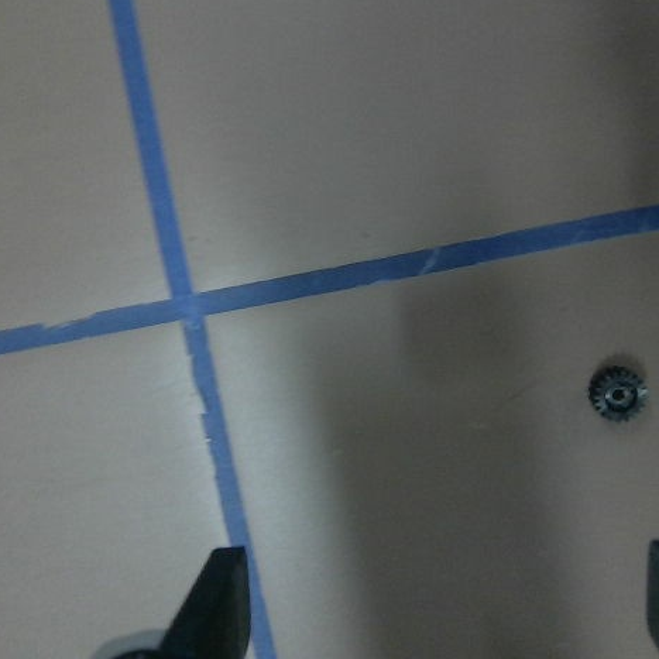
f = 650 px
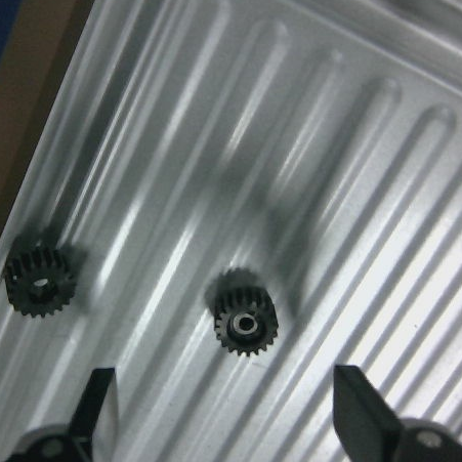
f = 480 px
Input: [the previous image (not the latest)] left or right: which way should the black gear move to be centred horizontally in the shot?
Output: Left
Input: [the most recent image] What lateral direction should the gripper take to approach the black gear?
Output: Left
